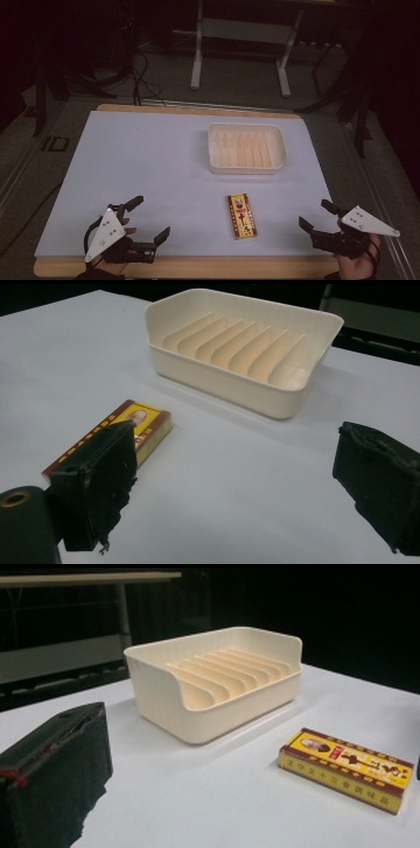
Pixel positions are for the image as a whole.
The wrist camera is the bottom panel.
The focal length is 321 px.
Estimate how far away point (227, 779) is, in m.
0.324
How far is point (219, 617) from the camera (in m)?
1.642
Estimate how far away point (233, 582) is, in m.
1.514
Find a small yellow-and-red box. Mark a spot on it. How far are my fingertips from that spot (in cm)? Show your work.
Where the fingertips would meet: at (261, 726), depth: about 11.4 cm
Small yellow-and-red box: at (346, 769), depth: about 30.4 cm
Ahead = object depth - fingertip depth = 30.4 - 11.4 = 19.0 cm
Right of the fingertips: about 9.8 cm
Down from the fingertips: about 5.3 cm
Distance = sqrt(ahead^2 + right^2 + down^2) = sqrt(19.0^2 + 9.8^2 + 5.3^2) = 22.0 cm
